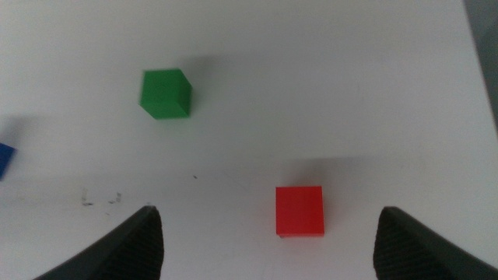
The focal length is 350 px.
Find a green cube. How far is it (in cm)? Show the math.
Position in the image: (166, 88)
Edge pixels: (142, 93), (190, 93)
Apparent span = 190 - 142 = 48 px
Real span ≈ 6.3 cm
Depth = focal length · real span / apparent span = 350 · 6.3 / 48 = 45.9 cm
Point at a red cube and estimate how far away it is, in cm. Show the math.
Position in the image: (299, 201)
Edge pixels: (299, 187), (300, 236)
Apparent span = √((300 - 299)² + (236 - 187)²) = 49 px
Real span ≈ 5.0 cm
Depth = focal length · real span / apparent span = 350 · 5.0 / 49 = 35.7 cm
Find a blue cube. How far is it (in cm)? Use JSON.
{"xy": [8, 151], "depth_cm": 49.4}
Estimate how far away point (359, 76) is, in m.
0.46
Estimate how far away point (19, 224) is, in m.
0.47
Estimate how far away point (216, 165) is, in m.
0.45
